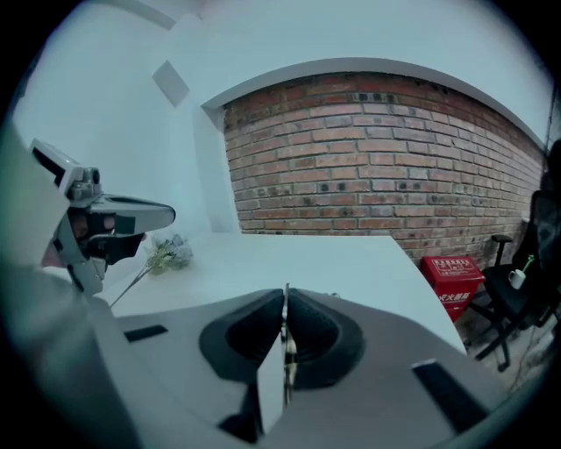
I want to know how far the flower sprig seen at x=169, y=253 is from the camera. Give it in mm.
Answer:
296 millimetres
I'm trying to tell which is farther from the camera, pixel x=297, y=152 or pixel x=321, y=238.
Answer:
pixel x=297, y=152
Range to pixel x=295, y=259, in mm?
Answer:
331 millimetres
